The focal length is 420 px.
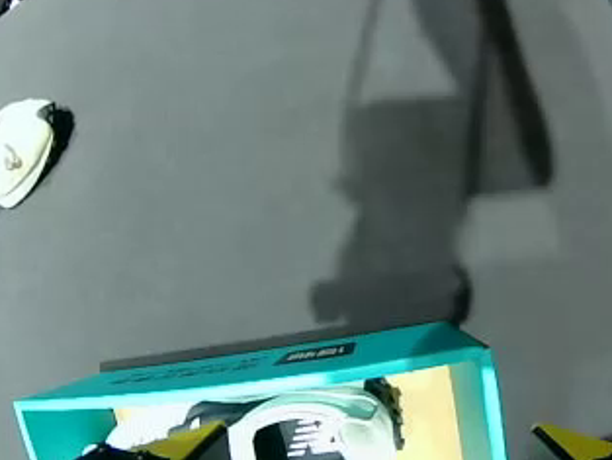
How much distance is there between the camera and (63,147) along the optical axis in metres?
0.447

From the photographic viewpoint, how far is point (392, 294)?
355 mm

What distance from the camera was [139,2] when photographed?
0.455m

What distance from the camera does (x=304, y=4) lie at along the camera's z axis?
408mm

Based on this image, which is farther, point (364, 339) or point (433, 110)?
point (433, 110)

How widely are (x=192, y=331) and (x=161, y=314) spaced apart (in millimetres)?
39

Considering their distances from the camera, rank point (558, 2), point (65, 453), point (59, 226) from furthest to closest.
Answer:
point (59, 226) > point (558, 2) > point (65, 453)

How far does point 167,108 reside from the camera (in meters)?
0.421

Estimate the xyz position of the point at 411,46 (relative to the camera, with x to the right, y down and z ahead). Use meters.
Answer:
(0.097, -0.188, 0.381)

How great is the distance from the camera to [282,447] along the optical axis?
0.995ft

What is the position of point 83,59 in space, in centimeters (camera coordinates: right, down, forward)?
(-30.7, -22.9, 46.1)

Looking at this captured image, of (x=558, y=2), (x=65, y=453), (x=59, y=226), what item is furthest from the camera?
(x=59, y=226)

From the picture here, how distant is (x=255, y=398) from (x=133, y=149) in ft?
0.948

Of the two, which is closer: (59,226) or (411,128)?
(411,128)

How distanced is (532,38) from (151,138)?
0.415 metres

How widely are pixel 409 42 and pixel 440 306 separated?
0.864 feet

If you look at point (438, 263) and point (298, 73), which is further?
point (298, 73)

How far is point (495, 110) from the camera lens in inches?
14.08

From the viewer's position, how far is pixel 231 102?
40.7cm

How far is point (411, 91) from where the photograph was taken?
0.375m

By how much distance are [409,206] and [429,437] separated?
212 mm

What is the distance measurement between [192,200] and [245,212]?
2.31 inches

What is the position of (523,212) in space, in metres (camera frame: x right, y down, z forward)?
(0.196, -0.020, 0.342)
